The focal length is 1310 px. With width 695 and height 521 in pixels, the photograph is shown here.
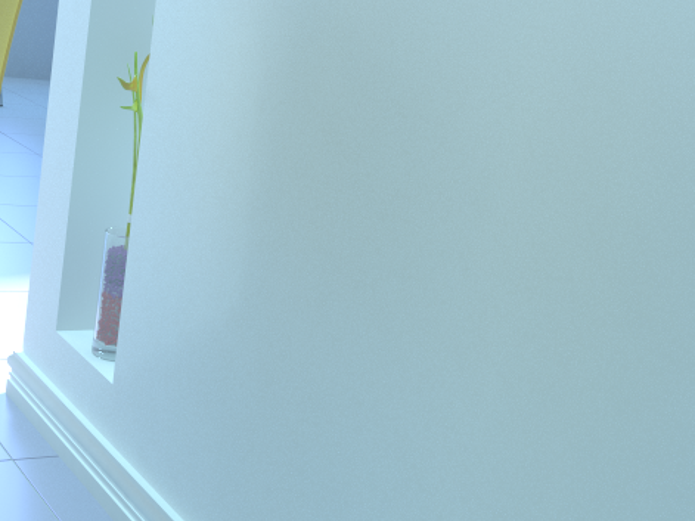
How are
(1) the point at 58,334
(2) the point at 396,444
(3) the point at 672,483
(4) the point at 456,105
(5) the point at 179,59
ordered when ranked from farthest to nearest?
(1) the point at 58,334, (5) the point at 179,59, (2) the point at 396,444, (4) the point at 456,105, (3) the point at 672,483

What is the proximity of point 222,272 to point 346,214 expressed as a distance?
25cm

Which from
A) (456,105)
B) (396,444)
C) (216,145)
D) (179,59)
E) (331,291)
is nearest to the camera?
(456,105)

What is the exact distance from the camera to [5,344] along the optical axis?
2.09 m

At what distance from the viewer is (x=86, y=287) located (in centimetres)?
174

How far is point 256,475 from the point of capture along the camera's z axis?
4.03 ft

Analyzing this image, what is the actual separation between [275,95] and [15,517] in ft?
1.93

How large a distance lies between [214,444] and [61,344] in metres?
0.48

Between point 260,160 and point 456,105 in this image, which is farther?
point 260,160

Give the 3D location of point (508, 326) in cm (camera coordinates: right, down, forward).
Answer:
(11, 5, 90)

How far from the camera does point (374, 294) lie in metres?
1.05

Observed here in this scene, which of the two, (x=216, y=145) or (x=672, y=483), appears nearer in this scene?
(x=672, y=483)

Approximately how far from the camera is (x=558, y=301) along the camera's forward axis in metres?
0.85

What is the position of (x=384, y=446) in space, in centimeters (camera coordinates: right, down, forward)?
(3, 14, 104)

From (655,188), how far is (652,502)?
186 millimetres

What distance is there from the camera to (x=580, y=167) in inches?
32.7

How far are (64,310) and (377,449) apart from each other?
0.79m

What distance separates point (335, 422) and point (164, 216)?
0.42m

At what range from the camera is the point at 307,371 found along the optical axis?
1.15m

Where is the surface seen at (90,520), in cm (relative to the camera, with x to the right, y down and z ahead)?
(-28, 28, 150)

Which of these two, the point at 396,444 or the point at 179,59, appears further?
the point at 179,59

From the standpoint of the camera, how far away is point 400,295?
102 cm

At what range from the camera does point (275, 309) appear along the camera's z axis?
3.94 ft
